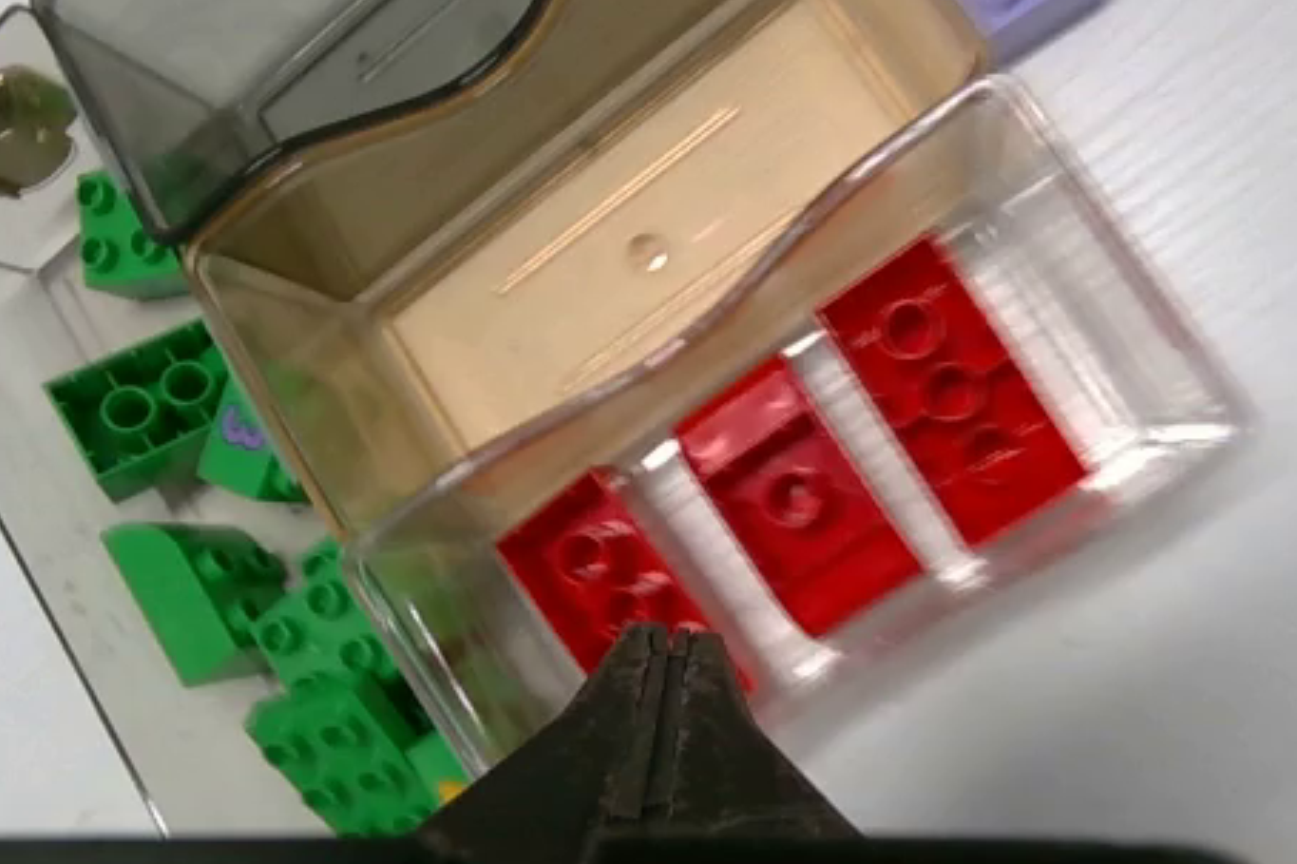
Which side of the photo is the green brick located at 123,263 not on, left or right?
right
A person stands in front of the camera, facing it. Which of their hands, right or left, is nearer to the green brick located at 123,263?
right
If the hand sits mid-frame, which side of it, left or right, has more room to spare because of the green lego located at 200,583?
right
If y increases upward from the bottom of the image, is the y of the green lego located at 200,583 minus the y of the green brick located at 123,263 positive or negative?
negative
